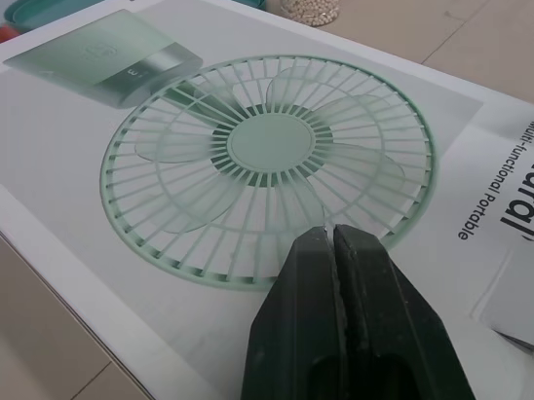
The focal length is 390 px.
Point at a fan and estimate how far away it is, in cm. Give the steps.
Position in the image: (251, 152)
Endpoints: (110, 220), (419, 114)
Size in the image = √((419 - 110)² + (220 - 114)²) = 327 px
True size ≈ 10.8 cm
Depth = focal length · true size / size in the image = 390 · 10.8 / 327 = 12.9 cm
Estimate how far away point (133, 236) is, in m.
0.11
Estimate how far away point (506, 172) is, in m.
0.12
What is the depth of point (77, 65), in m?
0.16
